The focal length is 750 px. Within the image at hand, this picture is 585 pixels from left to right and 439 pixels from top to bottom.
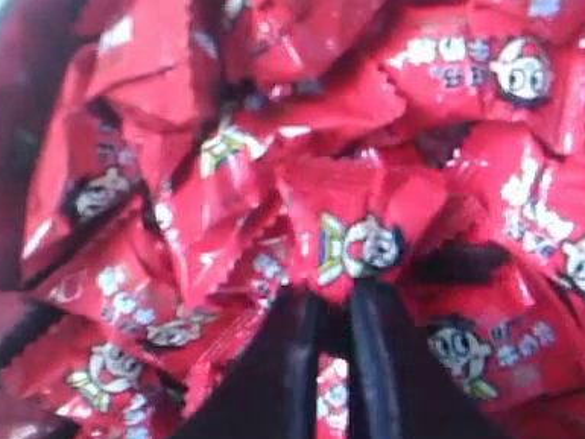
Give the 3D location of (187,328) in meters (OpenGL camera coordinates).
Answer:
(-0.020, -0.021, -0.152)

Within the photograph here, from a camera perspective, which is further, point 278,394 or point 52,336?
point 52,336

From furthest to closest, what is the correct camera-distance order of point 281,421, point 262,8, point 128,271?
point 128,271 > point 262,8 > point 281,421

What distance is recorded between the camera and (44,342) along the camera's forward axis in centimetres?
15.2

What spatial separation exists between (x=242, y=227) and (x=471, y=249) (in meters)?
0.04

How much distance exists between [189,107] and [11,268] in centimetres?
5.9

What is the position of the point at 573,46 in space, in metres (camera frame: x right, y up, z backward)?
(0.046, 0.028, -0.118)

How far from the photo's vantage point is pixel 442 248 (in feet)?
0.43

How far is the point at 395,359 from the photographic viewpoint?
92mm

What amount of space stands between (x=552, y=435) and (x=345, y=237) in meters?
0.06

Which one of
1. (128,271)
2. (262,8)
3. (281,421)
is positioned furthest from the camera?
(128,271)

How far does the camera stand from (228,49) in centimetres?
11.6

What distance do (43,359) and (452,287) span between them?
0.259 feet

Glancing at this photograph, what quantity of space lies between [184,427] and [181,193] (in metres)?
0.06

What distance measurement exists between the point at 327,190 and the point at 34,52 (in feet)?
0.17

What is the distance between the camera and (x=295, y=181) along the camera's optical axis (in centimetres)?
11.8

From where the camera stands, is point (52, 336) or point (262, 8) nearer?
point (262, 8)

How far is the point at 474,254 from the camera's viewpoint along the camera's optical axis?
0.432 ft

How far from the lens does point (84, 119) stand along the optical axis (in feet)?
0.41

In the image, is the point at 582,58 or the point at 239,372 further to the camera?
the point at 582,58

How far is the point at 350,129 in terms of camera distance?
117 millimetres

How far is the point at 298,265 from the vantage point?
0.387ft

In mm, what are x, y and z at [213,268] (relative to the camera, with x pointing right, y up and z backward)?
(-14, -8, -135)
